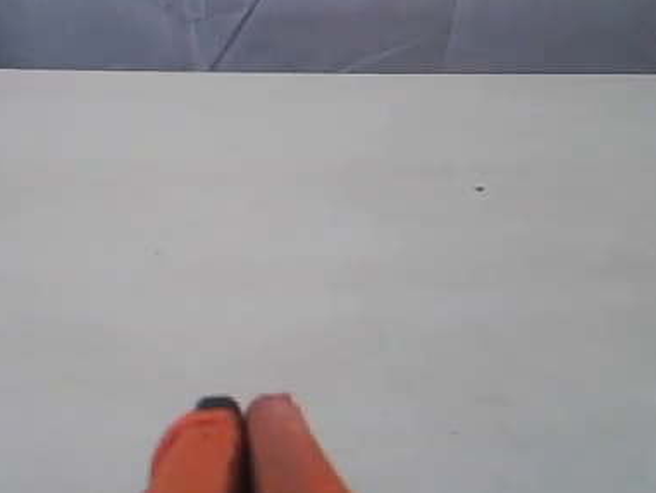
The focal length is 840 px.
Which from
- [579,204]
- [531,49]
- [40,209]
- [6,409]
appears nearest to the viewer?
[6,409]

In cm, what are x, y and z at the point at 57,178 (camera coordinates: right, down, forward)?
(-16.8, -4.2, 51.4)

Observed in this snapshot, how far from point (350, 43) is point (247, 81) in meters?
0.190

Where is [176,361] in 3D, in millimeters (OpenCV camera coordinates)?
(-70, 53, 390)

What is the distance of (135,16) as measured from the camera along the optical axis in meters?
0.778

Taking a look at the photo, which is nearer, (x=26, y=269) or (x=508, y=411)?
(x=508, y=411)

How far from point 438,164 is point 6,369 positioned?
1.072 ft

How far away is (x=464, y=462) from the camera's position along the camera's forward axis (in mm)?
362

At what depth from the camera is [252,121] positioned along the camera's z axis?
2.007 ft

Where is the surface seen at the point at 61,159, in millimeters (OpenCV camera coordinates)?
(-173, -56, 535)

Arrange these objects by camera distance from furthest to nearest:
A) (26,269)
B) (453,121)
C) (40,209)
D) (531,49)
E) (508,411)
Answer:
(531,49) → (453,121) → (40,209) → (26,269) → (508,411)

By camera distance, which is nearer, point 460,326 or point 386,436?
point 386,436

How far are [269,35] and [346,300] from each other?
43.7cm

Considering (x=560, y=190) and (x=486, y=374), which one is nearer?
(x=486, y=374)

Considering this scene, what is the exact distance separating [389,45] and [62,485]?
2.011 ft

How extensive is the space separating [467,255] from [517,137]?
176 millimetres

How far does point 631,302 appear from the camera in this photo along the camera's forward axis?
475mm

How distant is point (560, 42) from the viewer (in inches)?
34.39

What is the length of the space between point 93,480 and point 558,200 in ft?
1.169

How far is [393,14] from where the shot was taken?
0.821m

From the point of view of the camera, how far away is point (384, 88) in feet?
2.263

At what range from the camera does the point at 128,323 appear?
0.407 metres

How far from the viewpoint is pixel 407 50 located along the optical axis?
2.775ft
